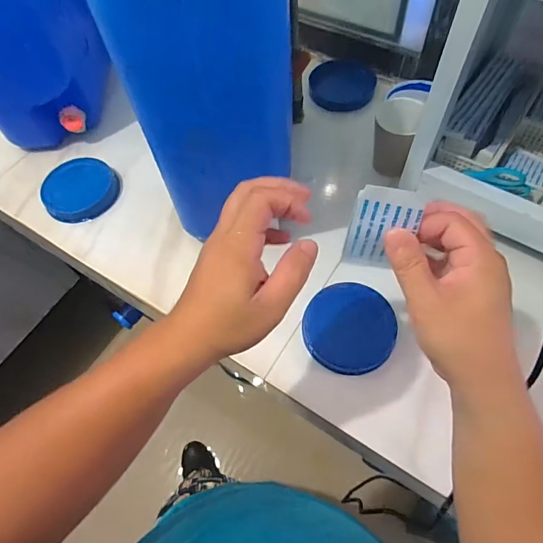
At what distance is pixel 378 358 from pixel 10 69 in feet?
2.284

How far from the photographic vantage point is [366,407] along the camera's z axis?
1.626ft

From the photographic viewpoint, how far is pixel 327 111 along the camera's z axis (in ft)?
2.445

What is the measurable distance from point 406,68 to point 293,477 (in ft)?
4.629

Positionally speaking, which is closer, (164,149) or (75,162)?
(164,149)

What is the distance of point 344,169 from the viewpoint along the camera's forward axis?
0.708 metres

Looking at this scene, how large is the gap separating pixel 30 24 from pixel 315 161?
1.607 feet

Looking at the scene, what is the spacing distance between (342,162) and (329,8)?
28.2cm

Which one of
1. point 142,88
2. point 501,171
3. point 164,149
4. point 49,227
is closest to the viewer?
point 142,88

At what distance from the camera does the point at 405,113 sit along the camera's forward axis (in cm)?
59.9

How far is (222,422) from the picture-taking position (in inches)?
64.74

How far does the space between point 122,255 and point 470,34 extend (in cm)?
53.8

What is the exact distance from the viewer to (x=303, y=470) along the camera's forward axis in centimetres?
152.8

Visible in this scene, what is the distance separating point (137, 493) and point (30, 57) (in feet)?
4.924

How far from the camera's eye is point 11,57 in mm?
617

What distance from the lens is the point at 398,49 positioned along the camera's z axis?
2.402 feet

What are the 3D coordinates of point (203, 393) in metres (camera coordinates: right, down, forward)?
(-0.283, 0.503, 1.663)

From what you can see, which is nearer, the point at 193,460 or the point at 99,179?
the point at 99,179

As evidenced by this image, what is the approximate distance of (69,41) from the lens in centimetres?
63.9

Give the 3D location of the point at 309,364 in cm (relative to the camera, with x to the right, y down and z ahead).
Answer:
(4.9, 12.1, 52.3)

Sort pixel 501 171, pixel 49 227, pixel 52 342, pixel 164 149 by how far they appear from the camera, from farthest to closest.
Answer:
pixel 52 342
pixel 49 227
pixel 501 171
pixel 164 149

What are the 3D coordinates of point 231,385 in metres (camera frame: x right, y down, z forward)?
(-0.166, 0.475, 1.668)

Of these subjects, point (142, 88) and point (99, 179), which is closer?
point (142, 88)
